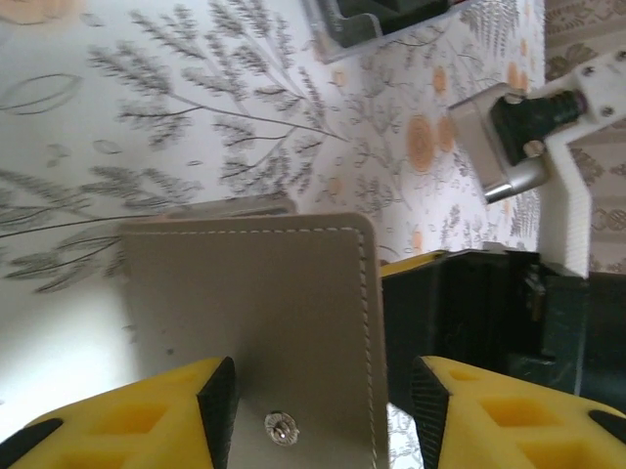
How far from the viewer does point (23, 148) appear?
101 mm

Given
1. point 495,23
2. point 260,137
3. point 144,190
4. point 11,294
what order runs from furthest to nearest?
point 495,23 → point 260,137 → point 144,190 → point 11,294

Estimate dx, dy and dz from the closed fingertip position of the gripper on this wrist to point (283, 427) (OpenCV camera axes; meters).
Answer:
(-0.010, 0.013, 0.000)

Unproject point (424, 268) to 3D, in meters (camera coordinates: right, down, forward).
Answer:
(0.038, 0.012, 0.135)

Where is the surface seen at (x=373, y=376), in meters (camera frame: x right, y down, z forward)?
(0.012, 0.029, 0.078)

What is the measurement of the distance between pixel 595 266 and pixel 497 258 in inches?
21.46

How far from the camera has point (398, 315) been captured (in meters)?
0.139

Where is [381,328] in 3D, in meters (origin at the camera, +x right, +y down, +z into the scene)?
(0.013, 0.019, 0.078)

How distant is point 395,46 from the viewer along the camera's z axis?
231 millimetres

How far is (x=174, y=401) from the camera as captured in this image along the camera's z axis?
0.069m

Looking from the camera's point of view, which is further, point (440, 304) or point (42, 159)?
point (440, 304)

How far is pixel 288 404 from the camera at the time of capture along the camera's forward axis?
9.1cm

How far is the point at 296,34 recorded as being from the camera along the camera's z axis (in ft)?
0.562

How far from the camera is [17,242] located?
10.1 cm

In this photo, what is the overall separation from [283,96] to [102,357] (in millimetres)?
123

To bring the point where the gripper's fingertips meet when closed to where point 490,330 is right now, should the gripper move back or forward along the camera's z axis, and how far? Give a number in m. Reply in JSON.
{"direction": "forward", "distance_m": 0.039}

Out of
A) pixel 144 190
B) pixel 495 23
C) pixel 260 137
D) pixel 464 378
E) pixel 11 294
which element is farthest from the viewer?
pixel 495 23

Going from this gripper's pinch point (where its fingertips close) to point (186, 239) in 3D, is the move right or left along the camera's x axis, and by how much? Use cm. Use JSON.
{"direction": "left", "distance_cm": 3.6}

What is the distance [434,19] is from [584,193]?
98mm

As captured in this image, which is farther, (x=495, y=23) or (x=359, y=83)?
(x=495, y=23)

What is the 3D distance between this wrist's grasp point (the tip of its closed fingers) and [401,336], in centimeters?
5.4

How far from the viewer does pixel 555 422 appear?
61 millimetres

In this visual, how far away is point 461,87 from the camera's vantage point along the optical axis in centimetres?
30.3

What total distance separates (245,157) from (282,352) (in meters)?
0.090

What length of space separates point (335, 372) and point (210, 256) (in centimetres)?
4.2

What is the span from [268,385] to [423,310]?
66mm

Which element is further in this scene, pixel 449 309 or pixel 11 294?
pixel 449 309
